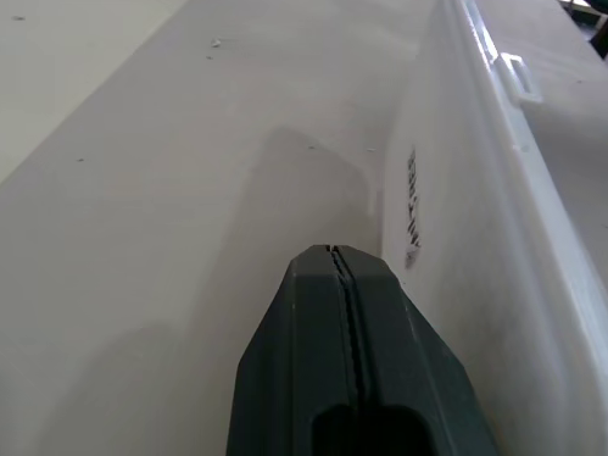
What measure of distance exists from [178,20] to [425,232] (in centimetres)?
30.5

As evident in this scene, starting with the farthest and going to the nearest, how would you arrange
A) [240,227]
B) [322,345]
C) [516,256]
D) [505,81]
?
[240,227] > [505,81] > [516,256] > [322,345]

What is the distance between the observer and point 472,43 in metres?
0.139

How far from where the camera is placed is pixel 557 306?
73mm

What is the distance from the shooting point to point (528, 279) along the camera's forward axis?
0.259 feet

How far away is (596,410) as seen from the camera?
6.3 centimetres

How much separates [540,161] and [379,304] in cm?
5.1

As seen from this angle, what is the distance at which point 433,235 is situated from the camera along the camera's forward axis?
123 mm

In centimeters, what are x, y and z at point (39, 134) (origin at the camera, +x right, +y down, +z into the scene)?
(-13.0, -4.6, 23.2)

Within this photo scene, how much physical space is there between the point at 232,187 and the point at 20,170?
3.71 inches

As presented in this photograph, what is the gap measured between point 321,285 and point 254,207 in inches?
5.78

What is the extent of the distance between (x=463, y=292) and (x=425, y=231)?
34mm

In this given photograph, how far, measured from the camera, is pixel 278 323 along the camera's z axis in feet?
0.222

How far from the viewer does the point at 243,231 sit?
203mm

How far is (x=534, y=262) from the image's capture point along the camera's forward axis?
80mm

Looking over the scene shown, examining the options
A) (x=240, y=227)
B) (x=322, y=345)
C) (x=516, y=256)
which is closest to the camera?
(x=322, y=345)

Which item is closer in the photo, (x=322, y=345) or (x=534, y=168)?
(x=322, y=345)

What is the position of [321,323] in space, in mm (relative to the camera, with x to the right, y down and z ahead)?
(2, 13, 66)

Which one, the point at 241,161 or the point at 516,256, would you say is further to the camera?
the point at 241,161

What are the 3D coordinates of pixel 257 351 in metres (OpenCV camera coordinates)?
(-0.006, 0.017, 0.066)

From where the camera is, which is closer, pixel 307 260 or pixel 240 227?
pixel 307 260

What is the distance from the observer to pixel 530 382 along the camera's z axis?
7.2 cm

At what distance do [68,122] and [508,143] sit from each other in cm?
22.0
